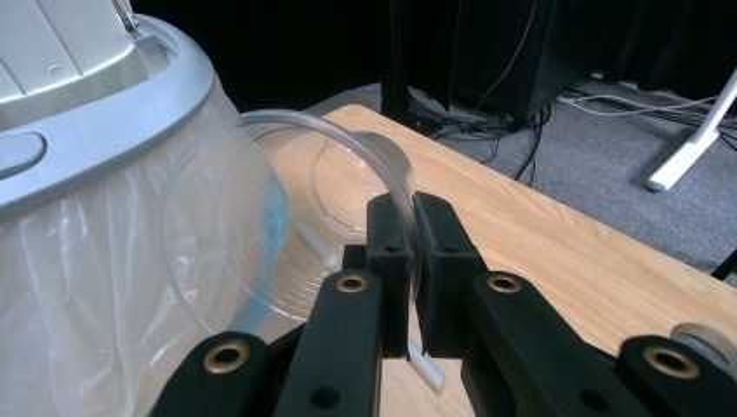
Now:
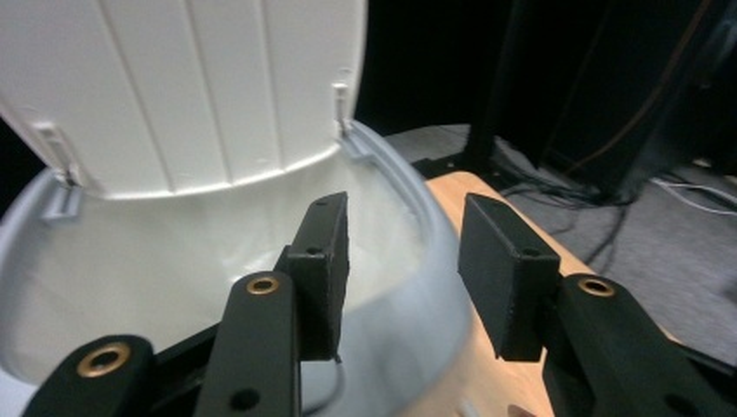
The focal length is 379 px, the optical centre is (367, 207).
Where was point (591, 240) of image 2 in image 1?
[514, 163]
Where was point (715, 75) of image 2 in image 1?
out of view
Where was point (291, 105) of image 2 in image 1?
[57, 0]
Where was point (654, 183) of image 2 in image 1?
[560, 101]
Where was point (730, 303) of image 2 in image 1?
[636, 188]
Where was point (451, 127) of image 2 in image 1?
[364, 88]
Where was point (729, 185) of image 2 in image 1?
[623, 89]
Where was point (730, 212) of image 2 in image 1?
[627, 113]
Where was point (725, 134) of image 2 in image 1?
[609, 45]
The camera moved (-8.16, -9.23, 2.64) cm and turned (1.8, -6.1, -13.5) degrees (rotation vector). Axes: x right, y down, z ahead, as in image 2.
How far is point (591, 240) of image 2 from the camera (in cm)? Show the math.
Same point in image 1: (514, 163)
Lens distortion: small
Without the rotation = (514, 163) rotated by (-1.8, 6.1, 13.5) degrees = (567, 215)
Disparity in y = 215 - 240 = -25 px
Pixels from centre = 215 - 207 = 8 px
Depth = (focal length * move down - pixels from centre * move ahead) / disparity = (379 * (-9.23) - 8 * 2.64) / (-25) = (-3498.17 - 21.12) / (-25) = -3519.29 / (-25) = 140.8 cm
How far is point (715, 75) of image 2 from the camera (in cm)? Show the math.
Same point in image 1: out of view, so can't triangulate
Depth by eye: about 122.4 cm
